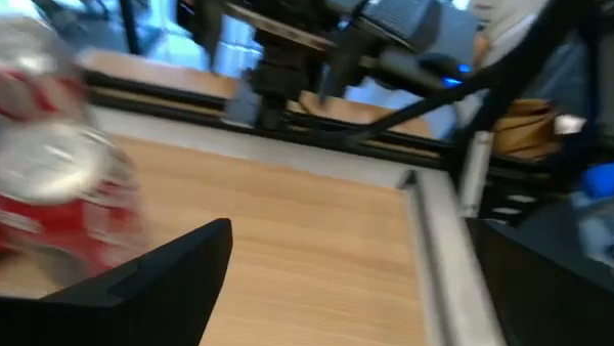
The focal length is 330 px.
Which has more distance from the camera: the spot at <259, 326> or the spot at <552, 186>?
Answer: spot at <552, 186>
Which has more distance from the camera: the spot at <279, 236> or the spot at <499, 176>?
Answer: spot at <499, 176>
Which has more distance from the camera: the spot at <187, 258> or the spot at <144, 219>?
Answer: spot at <144, 219>
Depth estimate for the spot at <160, 197>, please. (Unit: mm)
Answer: 310
Distance from the spot at <499, 176> to the spot at <144, 219>? (Unit: mm)
Answer: 641
